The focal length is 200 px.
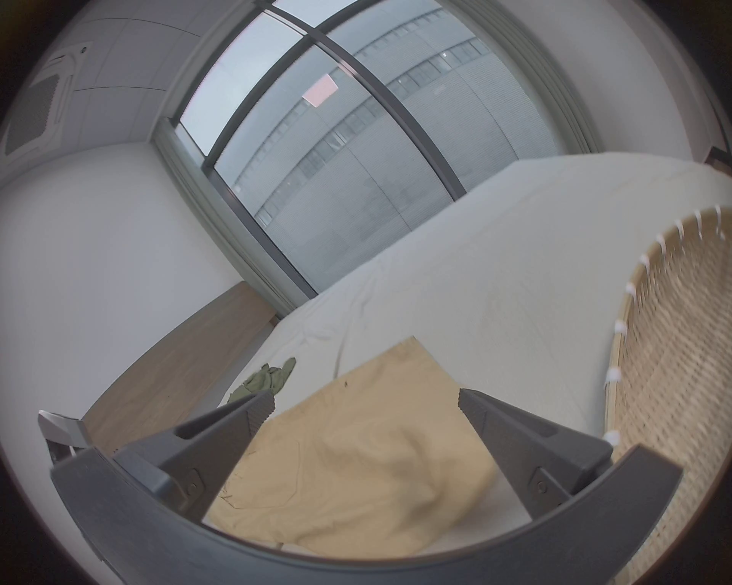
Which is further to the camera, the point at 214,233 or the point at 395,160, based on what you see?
the point at 214,233

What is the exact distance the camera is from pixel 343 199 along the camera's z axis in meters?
1.370

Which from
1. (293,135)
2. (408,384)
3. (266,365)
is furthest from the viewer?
(293,135)

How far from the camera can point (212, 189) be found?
50.37 inches

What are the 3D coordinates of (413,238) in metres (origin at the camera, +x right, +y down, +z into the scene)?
(0.230, -0.261, 0.896)

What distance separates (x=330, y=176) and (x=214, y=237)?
111.7 centimetres

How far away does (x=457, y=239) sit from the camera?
1.728 ft

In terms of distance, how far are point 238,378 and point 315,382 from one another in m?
0.868

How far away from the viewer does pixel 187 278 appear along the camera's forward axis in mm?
1126

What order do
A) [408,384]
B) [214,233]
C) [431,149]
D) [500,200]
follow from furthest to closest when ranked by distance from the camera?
[214,233] > [431,149] > [500,200] > [408,384]

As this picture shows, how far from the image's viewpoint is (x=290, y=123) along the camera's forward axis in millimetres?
1133

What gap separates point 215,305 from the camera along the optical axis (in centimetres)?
117.5

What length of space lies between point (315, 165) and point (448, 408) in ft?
5.223

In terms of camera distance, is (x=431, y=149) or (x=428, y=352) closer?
(x=428, y=352)

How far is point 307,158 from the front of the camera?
1.260m

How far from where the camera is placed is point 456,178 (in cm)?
107.3

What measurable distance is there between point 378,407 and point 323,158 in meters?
1.540

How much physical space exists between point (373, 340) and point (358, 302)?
27.2 centimetres

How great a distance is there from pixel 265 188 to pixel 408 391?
1.789 m

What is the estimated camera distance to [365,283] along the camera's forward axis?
808 millimetres

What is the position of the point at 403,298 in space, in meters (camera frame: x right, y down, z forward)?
(0.092, 0.011, 0.469)

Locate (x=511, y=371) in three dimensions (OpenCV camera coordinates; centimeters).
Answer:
(14.9, 7.9, 16.5)
